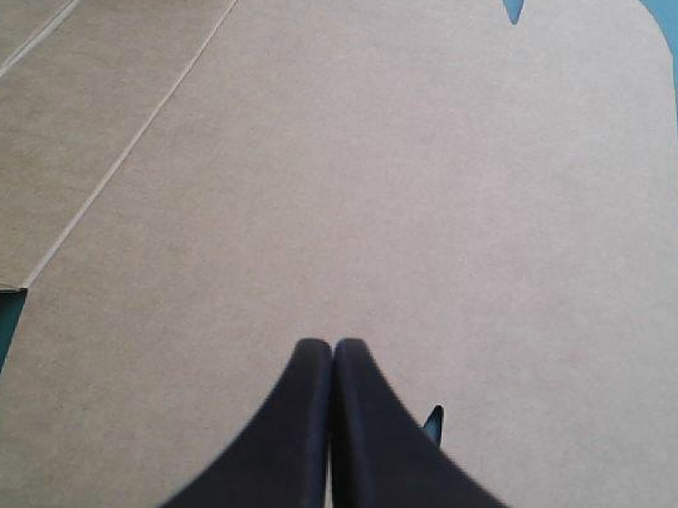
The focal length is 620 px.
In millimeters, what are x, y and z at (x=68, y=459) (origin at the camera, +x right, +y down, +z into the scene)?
(-97, 73, 227)

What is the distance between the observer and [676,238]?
31.0 centimetres

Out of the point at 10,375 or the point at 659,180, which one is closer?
the point at 10,375

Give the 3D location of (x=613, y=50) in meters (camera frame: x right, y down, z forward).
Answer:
(0.175, -0.130, 0.399)

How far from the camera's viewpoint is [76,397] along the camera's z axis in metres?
0.240

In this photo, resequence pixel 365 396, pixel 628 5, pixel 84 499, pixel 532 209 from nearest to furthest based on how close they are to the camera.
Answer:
pixel 365 396, pixel 84 499, pixel 532 209, pixel 628 5

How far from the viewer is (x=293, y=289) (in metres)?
0.275

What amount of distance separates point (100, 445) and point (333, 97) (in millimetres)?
219

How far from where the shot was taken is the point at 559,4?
1.402ft

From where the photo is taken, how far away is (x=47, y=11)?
0.375 metres

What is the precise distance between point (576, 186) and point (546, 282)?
0.067 metres

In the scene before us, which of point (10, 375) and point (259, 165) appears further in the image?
point (259, 165)

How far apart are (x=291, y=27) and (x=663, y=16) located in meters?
0.255

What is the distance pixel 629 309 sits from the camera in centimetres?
28.4

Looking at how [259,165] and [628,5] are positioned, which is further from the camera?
[628,5]

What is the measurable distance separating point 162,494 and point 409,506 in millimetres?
177

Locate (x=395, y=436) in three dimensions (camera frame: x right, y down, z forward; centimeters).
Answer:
(0.8, 2.5, 8.6)

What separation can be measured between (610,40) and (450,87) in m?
0.123

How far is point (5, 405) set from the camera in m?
0.236

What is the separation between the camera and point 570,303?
0.929 feet

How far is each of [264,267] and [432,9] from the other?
0.237 metres

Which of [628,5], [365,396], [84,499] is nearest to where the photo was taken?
[365,396]

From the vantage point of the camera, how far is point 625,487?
238 mm
